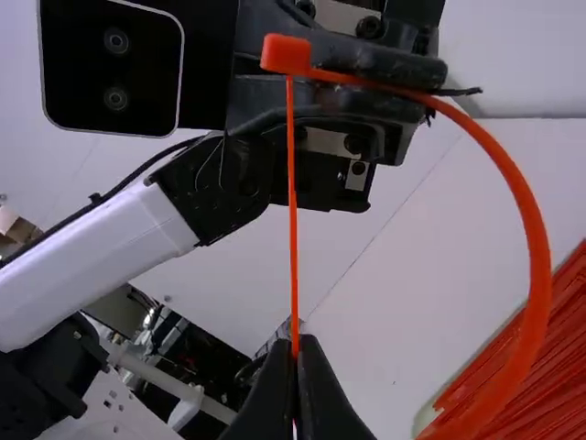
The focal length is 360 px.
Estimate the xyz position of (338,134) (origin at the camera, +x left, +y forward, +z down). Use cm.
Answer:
(-1.5, 12.4, -3.1)

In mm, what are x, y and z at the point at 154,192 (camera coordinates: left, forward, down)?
(85, 218, -20)

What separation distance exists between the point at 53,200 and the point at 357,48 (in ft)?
2.737

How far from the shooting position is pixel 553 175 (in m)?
0.523

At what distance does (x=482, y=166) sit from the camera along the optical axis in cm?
67.4

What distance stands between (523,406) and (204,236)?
367mm

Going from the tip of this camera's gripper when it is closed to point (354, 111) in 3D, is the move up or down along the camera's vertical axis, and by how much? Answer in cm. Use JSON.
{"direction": "up", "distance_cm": 5.4}

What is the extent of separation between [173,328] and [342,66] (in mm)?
1929

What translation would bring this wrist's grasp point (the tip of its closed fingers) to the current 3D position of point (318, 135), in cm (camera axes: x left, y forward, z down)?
(-0.8, 2.9, -6.6)

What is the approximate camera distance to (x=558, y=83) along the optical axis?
21.99 inches

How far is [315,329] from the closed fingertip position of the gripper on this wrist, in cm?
73.9

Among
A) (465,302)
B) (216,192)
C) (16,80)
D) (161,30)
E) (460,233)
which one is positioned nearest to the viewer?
(161,30)

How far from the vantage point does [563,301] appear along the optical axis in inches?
15.44

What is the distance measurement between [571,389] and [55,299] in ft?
1.487

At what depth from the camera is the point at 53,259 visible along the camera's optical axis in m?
0.239

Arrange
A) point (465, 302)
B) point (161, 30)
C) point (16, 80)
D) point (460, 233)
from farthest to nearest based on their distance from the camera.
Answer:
point (16, 80), point (460, 233), point (465, 302), point (161, 30)

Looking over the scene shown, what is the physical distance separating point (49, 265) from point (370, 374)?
1.613 ft

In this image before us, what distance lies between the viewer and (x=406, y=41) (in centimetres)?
10.7

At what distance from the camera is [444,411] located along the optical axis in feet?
1.412

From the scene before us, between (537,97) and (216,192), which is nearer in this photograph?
(216,192)

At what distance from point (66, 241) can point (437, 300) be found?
50.7 cm

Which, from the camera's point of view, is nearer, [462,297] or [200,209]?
[200,209]

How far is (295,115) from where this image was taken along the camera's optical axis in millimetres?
81

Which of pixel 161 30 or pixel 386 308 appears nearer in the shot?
pixel 161 30

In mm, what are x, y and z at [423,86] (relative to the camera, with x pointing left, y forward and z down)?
(-22, 61, -23)

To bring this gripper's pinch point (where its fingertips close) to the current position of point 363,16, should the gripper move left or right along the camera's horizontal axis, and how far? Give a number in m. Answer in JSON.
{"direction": "right", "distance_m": 0.022}

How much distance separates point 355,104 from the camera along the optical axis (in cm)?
6.0
